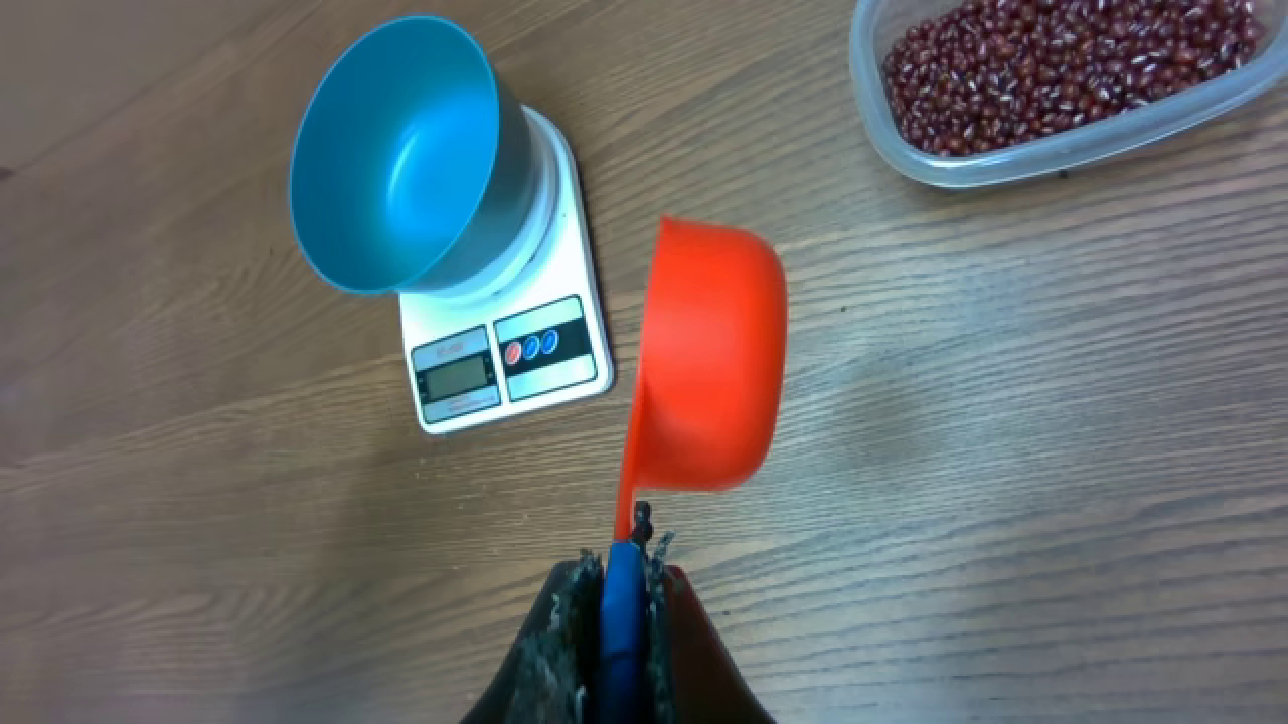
1. Could a parallel gripper set to 0.043 m close around the orange scoop near (x=713, y=338)?
Yes
2. Tell me the actual length of the orange scoop near (x=713, y=338).
0.05 m
3. How far is the orange scoop near (x=713, y=338) from where the picture was taken?
0.12 m
